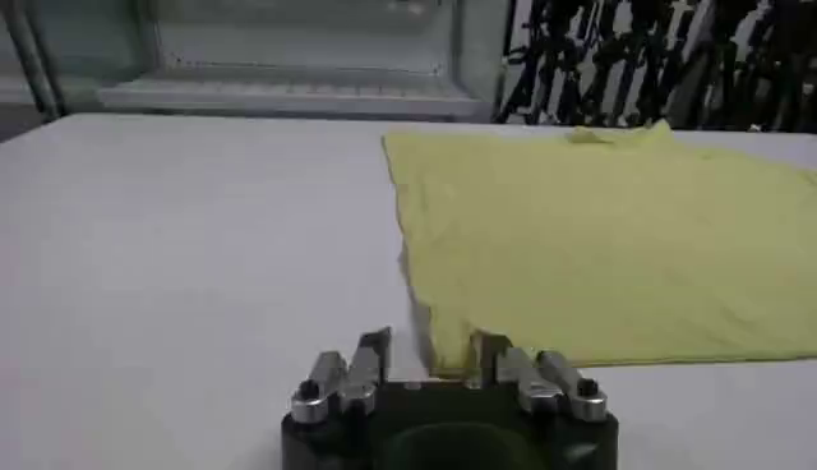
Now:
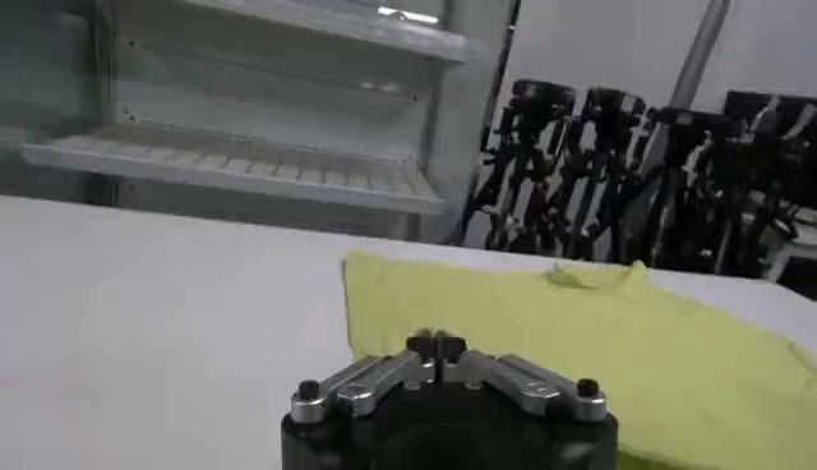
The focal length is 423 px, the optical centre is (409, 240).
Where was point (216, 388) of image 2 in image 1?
[298, 209]
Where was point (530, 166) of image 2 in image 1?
[561, 57]
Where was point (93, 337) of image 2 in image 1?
[203, 187]
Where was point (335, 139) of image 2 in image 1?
[365, 57]
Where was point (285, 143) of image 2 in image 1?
[319, 67]
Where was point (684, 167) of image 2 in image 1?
[733, 39]
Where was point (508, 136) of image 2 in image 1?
[537, 28]
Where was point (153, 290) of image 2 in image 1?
[237, 161]
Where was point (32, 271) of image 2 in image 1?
[147, 155]
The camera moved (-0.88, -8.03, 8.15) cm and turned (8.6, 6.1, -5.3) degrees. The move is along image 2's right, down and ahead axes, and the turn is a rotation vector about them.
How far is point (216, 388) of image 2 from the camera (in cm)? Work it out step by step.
In image 1: (298, 209)
Lens distortion: small
Corrected for the turn = (298, 209) rotated by (-8.6, -6.1, 5.3) degrees = (249, 260)
Shift in y = 260 − 388 = -128 px
Pixels from centre = 260 − 240 = 20 px
Depth = (focal length × move down − pixels from centre × move ahead) / shift = (423 × (-8.03) − 20 × 8.15) / (-128) = (-3396.69 − 163) / (-128) = -3559.69 / (-128) = 27.8 cm
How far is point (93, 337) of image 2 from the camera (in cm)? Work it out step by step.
In image 1: (203, 187)
Lens distortion: small
Corrected for the turn = (203, 187) rotated by (-8.6, -6.1, 5.3) degrees = (150, 228)
Shift in y = 228 − 337 = -109 px
Pixels from centre = 228 − 240 = -12 px
Depth = (focal length × move down − pixels from centre × move ahead) / shift = (423 × (-8.03) − (-12) × 8.15) / (-109) = (-3396.69 − (-97.8)) / (-109) = -3298.89 / (-109) = 30.3 cm
